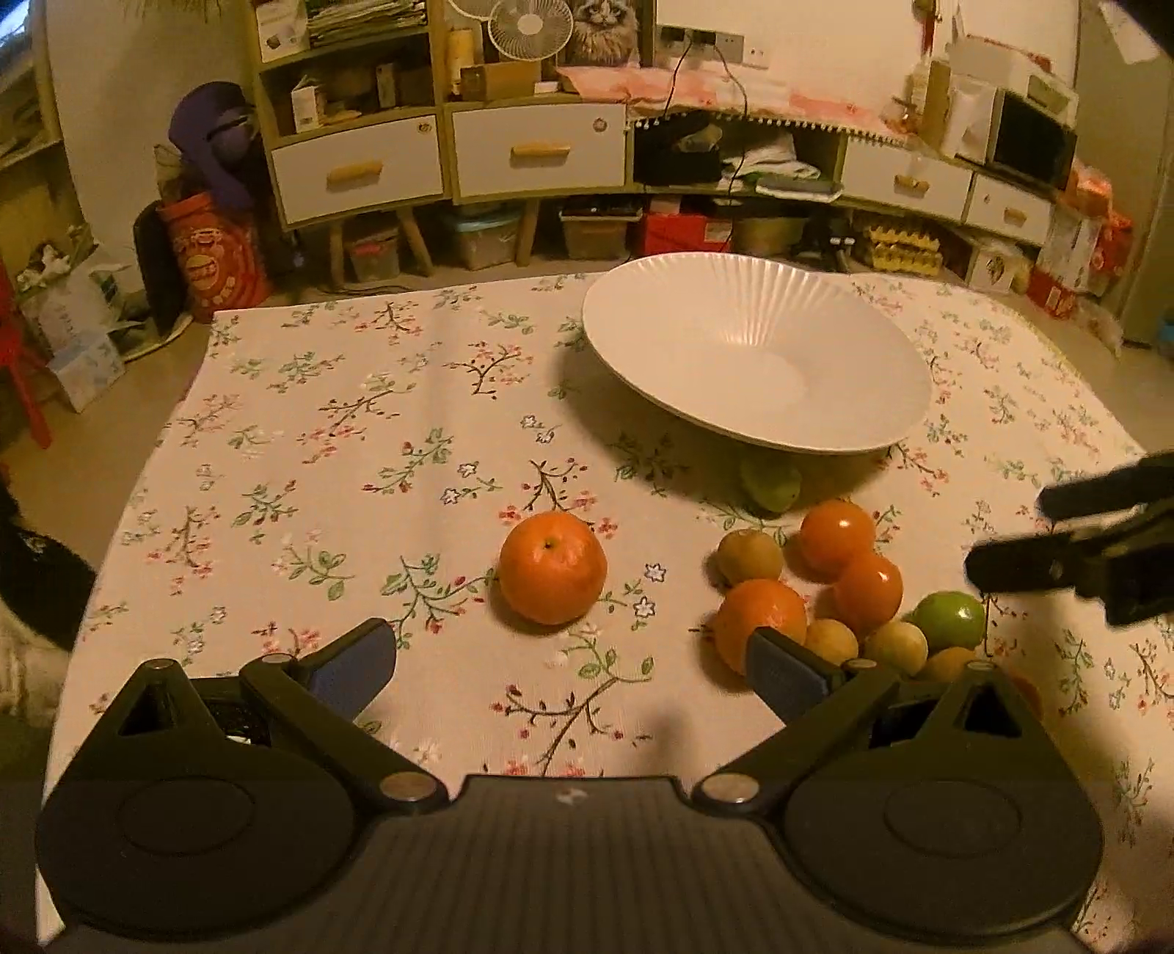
[request] If the white fluted plate at (764,352) were picked up and set down at the orange at (552,564), which way would it have moved across the image: left or right?
[reply] left
[request] Would getting the yellow-brown round fruit at (748,555) to the white fluted plate at (764,352) involve moving it closer to the camera or farther from the camera?
[reply] farther
[request] Is the orange at (552,564) to the left or right of the yellow-brown round fruit at (748,555) in the image?
[reply] left
[request] Compared to the red tomato at (870,588), is the orange at (552,564) more to the left or to the right in this photo?
[reply] left
